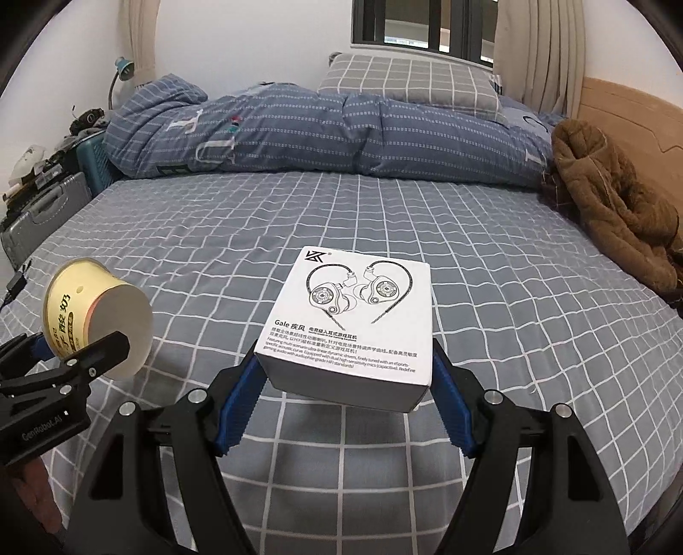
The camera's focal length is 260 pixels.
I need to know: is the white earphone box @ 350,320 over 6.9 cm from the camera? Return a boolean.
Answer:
true
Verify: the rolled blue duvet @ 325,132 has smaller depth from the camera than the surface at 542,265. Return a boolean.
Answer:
false
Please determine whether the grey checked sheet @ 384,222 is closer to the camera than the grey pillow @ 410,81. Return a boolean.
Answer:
true
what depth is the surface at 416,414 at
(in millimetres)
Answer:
Maybe 188 mm.
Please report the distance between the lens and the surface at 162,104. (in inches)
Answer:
Approximately 25.4 in.
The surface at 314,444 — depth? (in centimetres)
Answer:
Maybe 16.7 cm.
